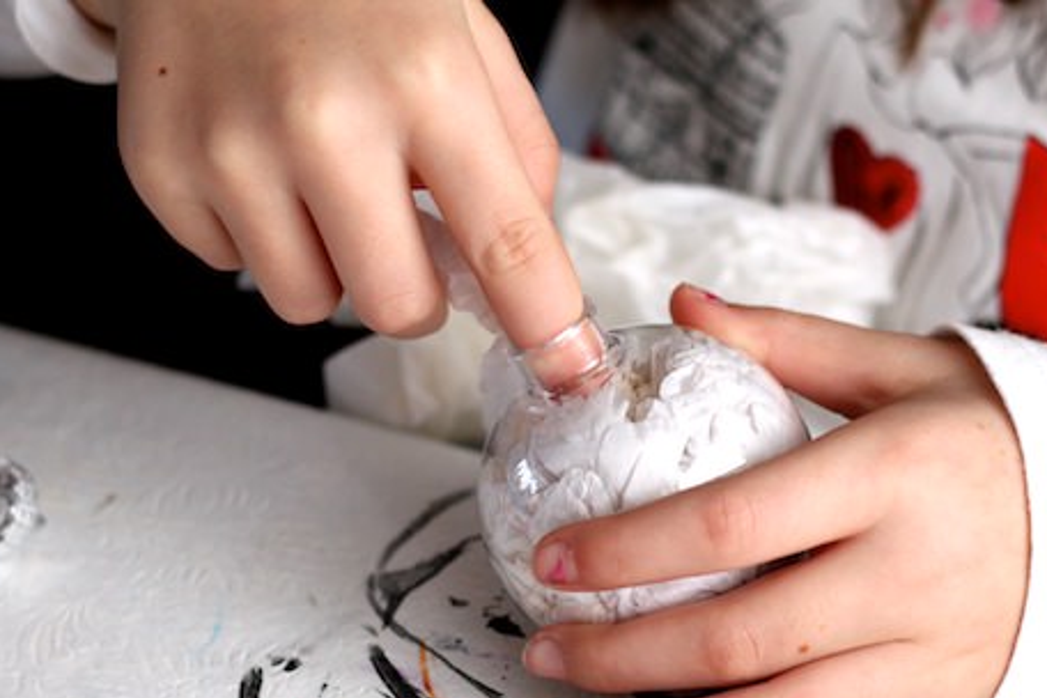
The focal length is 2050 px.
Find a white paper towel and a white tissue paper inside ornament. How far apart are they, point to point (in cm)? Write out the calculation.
White paper towel: at (627, 283), depth ≈ 46.9 cm
White tissue paper inside ornament: at (621, 455), depth ≈ 35.3 cm
Gap in the image plane ≈ 3.9 cm
Depth gap = 46.9 - 35.3 = 11.6 cm
Straight-line distance = sqrt(gap in the image plane^2 + depth gap^2) = sqrt(3.9^2 + 11.6^2) = 12.2 cm
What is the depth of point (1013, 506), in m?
0.367
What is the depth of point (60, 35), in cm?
42.0
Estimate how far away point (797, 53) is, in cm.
53.2
